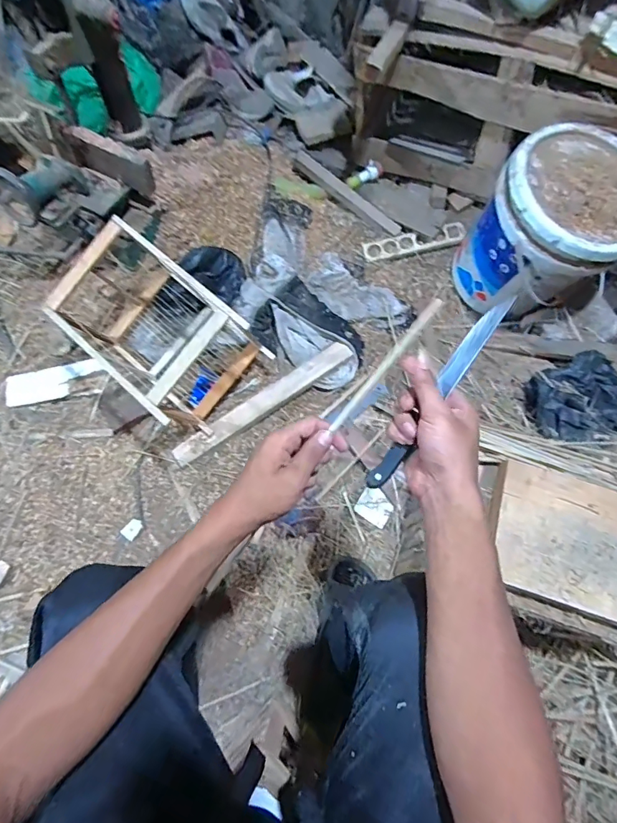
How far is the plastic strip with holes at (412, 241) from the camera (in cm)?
123.1
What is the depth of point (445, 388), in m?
0.42
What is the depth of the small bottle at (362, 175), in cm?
128.2
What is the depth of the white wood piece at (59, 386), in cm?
103.7
